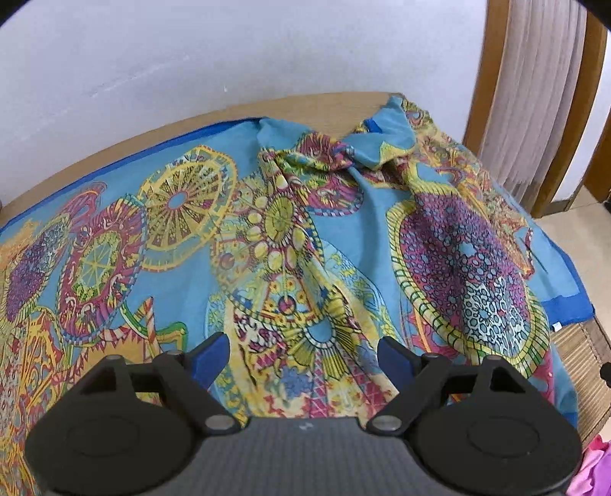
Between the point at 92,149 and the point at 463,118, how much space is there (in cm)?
107.7

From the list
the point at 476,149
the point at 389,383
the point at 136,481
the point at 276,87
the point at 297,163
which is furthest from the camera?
the point at 476,149

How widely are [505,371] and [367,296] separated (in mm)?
195

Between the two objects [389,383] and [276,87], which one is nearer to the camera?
[389,383]

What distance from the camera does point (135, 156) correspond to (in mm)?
488

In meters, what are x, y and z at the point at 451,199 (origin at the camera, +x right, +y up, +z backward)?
(0.183, 0.086, -0.319)

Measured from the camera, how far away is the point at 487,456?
4.2cm

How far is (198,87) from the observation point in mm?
523

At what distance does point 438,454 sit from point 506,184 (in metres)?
1.409

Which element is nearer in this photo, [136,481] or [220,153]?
[136,481]

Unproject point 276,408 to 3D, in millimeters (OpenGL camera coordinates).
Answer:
(-23, -116, -218)

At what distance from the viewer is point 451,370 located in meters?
0.082

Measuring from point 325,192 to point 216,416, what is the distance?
0.343 meters

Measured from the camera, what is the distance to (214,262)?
0.310 m

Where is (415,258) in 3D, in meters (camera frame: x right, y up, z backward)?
(0.125, 0.012, -0.308)

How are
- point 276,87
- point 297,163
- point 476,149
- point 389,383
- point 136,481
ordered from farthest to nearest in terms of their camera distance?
point 476,149 → point 276,87 → point 297,163 → point 389,383 → point 136,481

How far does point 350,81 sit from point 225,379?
0.686m

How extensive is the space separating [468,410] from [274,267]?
257 mm

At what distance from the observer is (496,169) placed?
0.955 metres

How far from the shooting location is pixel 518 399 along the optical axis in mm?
57

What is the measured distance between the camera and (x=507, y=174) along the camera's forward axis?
981mm

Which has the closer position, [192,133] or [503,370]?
[503,370]

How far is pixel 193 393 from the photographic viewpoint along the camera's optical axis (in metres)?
0.070
